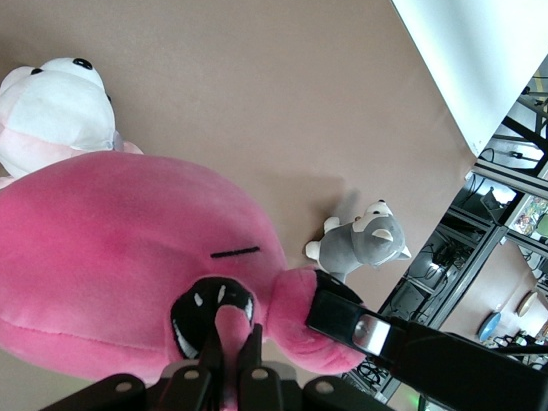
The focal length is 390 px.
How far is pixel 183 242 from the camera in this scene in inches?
7.20

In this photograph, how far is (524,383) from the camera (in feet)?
0.62

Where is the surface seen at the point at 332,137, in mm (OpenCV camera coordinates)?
(114, -133, 769)

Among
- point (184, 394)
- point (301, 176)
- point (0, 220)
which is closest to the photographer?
point (184, 394)

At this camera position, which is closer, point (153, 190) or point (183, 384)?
point (183, 384)

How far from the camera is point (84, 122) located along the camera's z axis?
0.33 m

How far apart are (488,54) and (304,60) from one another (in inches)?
24.04

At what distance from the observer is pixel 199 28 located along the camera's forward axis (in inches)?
20.38

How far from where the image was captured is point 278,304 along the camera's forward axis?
196mm

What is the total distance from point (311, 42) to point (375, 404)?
627 millimetres

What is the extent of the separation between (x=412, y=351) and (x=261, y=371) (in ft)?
0.40

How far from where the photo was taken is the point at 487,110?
111.4 cm

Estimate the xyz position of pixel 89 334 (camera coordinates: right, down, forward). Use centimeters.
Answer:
(-8.0, 5.6, 16.4)

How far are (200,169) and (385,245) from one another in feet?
2.02

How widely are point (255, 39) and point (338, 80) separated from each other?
20.2 centimetres

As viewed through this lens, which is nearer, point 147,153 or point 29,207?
point 29,207

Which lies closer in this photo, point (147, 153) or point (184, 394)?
point (184, 394)

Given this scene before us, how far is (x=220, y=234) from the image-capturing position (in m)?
0.19

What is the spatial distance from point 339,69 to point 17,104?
0.54m

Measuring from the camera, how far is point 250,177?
682mm

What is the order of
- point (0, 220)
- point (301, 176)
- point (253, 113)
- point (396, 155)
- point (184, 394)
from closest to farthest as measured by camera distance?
point (184, 394), point (0, 220), point (253, 113), point (301, 176), point (396, 155)

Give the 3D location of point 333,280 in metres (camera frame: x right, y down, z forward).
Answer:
(0.031, 0.040, 0.205)

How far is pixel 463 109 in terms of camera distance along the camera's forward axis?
103.2 centimetres
